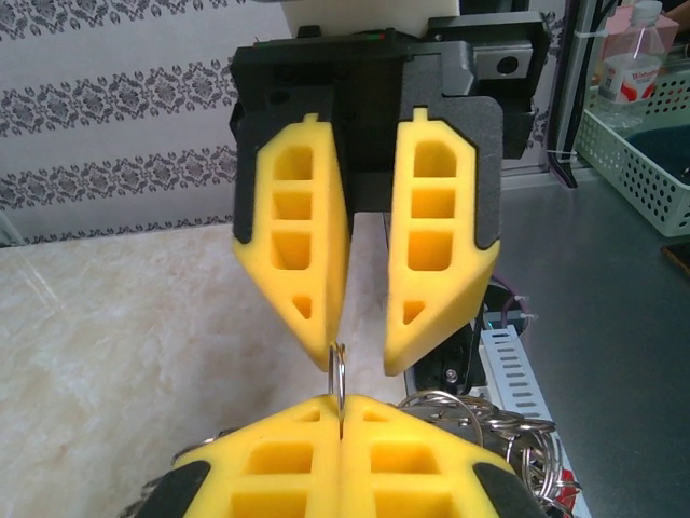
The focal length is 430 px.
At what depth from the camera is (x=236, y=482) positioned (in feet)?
0.20

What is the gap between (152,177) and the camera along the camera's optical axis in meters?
0.74

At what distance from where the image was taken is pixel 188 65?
61.8 cm

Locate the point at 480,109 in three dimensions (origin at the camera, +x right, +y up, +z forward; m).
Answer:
(0.036, 0.039, 0.108)

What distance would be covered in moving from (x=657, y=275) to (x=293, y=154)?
1.800 ft

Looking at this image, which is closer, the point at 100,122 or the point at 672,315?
the point at 672,315

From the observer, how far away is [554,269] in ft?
1.74

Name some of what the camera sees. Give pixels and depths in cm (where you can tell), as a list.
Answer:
- white basket [635, 153]: 55.6 cm
- thin silvery keyring [339, 372]

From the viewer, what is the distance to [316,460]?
2.58 inches

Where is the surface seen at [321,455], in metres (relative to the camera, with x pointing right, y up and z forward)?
(-0.003, -0.031, 0.067)

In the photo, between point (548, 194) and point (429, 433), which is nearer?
point (429, 433)

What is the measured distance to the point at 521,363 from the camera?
1.436 ft

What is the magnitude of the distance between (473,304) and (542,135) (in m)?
0.67

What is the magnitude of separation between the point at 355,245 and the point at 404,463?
554 mm

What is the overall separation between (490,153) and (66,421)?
1.730 feet

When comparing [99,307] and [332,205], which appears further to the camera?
[99,307]

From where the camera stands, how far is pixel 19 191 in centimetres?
76.2

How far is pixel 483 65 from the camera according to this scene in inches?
4.95
